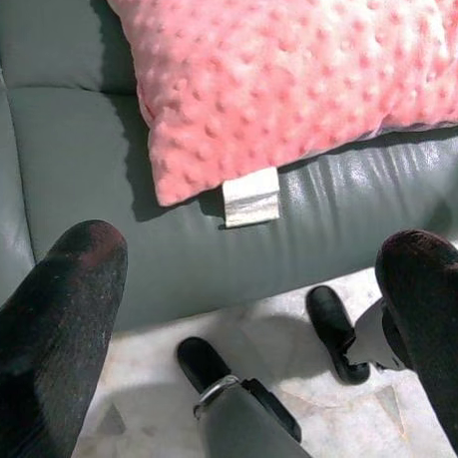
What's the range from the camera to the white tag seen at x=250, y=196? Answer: approximately 31.2 centimetres
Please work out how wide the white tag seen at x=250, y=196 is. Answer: approximately 4.4 centimetres
